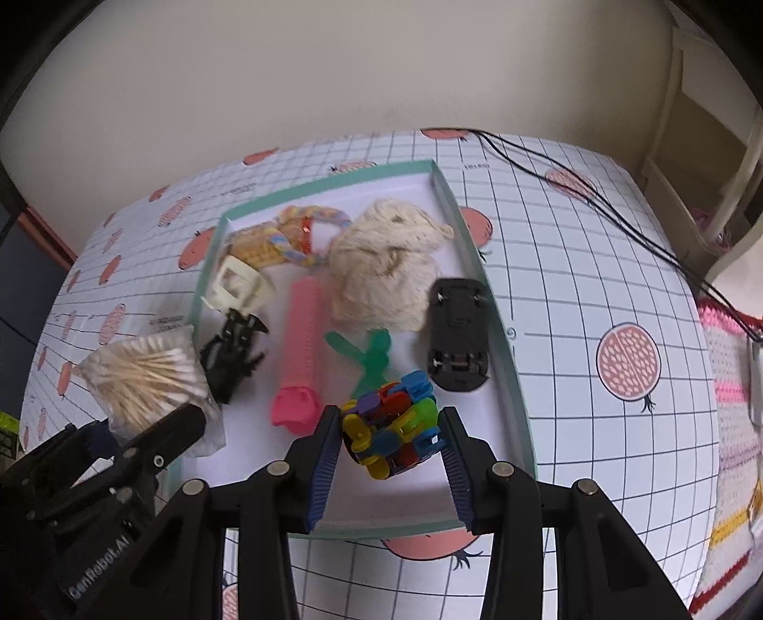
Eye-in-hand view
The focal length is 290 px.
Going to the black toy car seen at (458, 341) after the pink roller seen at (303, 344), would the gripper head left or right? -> right
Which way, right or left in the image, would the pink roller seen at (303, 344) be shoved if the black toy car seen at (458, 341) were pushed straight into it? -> left
